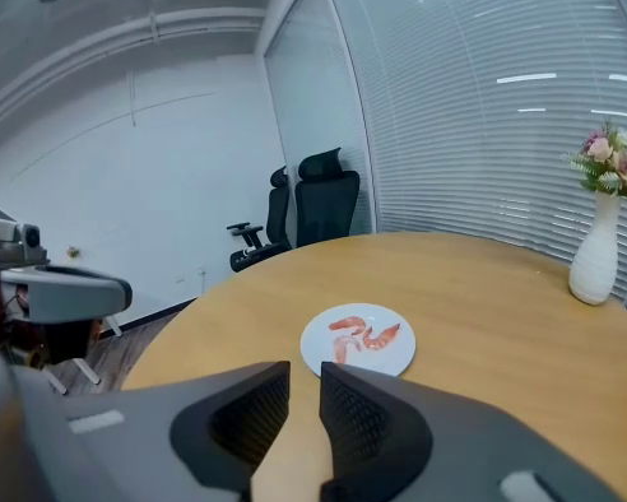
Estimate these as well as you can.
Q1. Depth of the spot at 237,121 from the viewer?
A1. I'd estimate 1.655 metres.

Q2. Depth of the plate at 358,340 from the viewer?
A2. I'd estimate 0.238 metres.

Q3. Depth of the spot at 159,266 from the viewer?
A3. I'd estimate 1.622 metres.

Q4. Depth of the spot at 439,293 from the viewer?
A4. I'd estimate 0.310 metres.

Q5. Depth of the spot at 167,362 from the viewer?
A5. I'd estimate 0.234 metres.

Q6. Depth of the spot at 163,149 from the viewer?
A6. I'd estimate 1.426 metres.

